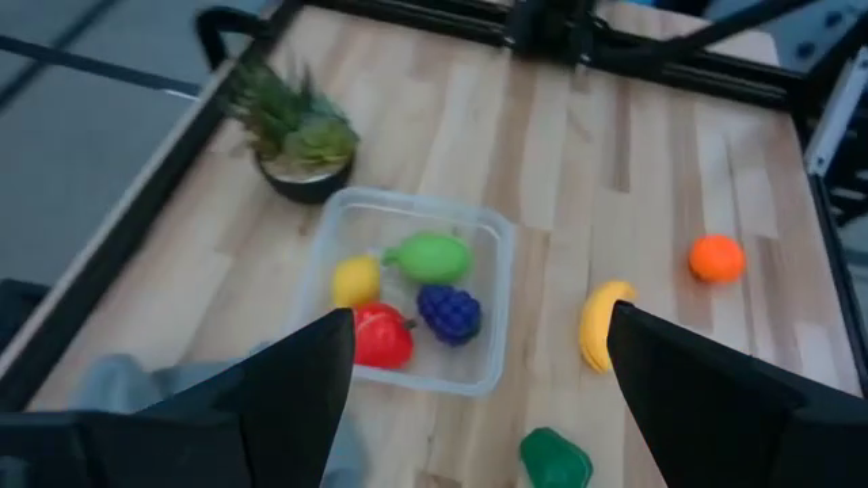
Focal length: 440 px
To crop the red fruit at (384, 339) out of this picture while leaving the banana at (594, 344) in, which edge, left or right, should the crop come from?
Left
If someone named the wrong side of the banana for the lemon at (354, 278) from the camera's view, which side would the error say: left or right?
Right
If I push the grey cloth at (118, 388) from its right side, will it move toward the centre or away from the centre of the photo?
Away from the centre
